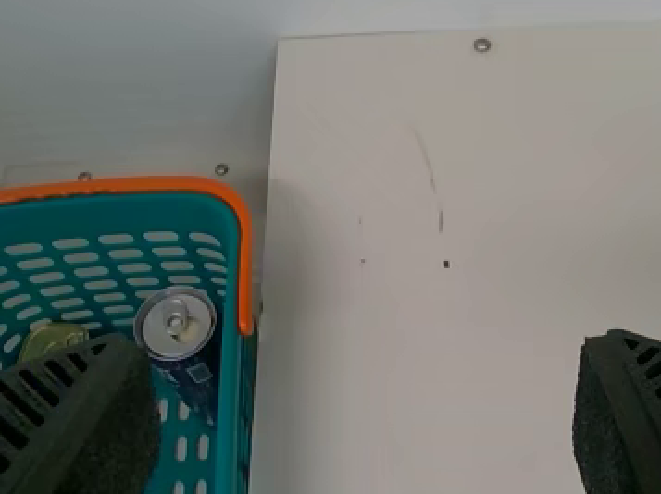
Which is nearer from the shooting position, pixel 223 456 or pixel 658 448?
pixel 658 448

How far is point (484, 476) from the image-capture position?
0.42 meters

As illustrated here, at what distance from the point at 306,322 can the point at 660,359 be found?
0.39 meters

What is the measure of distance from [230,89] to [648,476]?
626mm

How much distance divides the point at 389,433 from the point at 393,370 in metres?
0.04

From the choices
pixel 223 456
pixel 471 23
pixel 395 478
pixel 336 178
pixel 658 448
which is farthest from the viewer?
pixel 471 23

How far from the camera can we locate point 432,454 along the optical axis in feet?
1.42

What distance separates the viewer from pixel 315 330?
485 millimetres

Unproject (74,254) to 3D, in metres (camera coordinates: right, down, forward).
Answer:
(-0.187, 0.006, 0.558)

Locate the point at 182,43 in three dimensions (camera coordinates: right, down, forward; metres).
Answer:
(-0.121, -0.168, 0.626)

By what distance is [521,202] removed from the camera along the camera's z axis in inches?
20.15

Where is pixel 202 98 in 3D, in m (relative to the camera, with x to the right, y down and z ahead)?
(-0.115, -0.134, 0.685)

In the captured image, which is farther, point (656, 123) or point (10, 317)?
point (10, 317)

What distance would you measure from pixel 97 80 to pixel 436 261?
35.9 centimetres

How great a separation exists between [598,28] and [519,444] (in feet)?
1.17

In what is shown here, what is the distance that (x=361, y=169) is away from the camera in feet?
1.79

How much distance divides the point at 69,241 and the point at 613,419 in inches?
19.89

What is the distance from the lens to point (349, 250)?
20.14 inches

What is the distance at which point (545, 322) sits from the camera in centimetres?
46.3

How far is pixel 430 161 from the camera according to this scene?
540mm

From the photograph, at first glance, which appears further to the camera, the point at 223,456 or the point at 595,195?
the point at 595,195

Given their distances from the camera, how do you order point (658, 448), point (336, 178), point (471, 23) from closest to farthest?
point (658, 448), point (336, 178), point (471, 23)

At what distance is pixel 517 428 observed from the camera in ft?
1.42
